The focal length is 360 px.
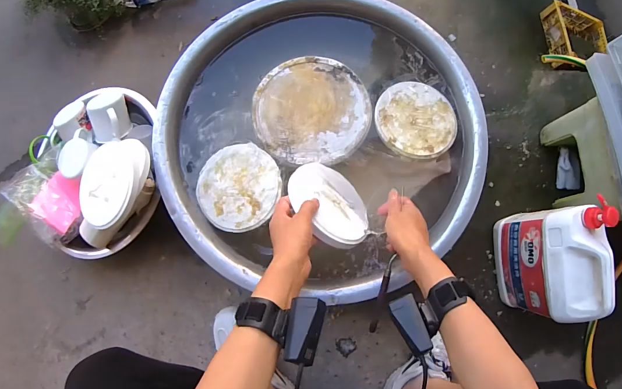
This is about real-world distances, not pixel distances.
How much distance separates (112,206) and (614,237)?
43.26 inches

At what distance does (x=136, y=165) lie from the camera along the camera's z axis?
51.4 centimetres

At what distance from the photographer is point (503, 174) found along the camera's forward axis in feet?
2.28

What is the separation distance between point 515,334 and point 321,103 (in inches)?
24.55

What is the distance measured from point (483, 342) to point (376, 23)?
55.2cm

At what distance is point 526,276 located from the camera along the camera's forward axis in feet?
1.74

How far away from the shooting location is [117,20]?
2.516 ft

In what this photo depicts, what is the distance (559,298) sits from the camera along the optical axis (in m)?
0.44

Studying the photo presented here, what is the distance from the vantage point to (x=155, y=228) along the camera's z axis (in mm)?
687

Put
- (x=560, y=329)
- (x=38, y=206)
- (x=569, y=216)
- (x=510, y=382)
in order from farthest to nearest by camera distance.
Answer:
(x=560, y=329)
(x=38, y=206)
(x=569, y=216)
(x=510, y=382)

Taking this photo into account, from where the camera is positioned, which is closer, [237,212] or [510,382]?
[510,382]

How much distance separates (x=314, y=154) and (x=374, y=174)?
0.338ft

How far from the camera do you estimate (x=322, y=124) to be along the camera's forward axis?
0.59 meters

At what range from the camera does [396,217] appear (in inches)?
18.20

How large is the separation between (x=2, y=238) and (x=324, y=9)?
31.01 inches

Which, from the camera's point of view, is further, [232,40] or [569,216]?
[232,40]

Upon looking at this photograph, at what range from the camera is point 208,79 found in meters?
0.61

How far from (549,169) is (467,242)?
0.907 feet

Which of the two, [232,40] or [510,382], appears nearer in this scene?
[510,382]

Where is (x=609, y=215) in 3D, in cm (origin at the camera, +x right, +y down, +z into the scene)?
(41.9, 1.1, 37.3)

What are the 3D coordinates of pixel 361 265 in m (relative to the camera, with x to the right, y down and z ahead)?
(0.080, 0.110, 0.552)

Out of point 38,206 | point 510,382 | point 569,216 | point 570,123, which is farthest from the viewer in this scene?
point 570,123

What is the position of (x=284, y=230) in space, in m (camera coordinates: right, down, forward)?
(-0.034, 0.044, 0.447)
